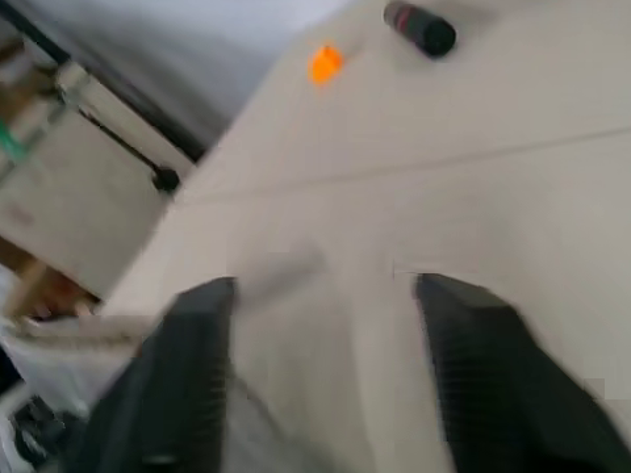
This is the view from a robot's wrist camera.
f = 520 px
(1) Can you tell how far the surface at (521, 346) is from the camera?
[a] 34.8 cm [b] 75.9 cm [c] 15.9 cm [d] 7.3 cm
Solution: [d] 7.3 cm
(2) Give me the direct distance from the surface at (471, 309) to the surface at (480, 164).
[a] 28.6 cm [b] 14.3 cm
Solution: [a] 28.6 cm
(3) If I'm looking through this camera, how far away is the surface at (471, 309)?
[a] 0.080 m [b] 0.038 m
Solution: [a] 0.080 m
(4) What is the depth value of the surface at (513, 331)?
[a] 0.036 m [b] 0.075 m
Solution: [b] 0.075 m
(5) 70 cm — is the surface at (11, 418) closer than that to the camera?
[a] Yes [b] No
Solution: [a] Yes
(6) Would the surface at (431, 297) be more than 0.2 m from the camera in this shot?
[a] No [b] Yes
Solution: [a] No
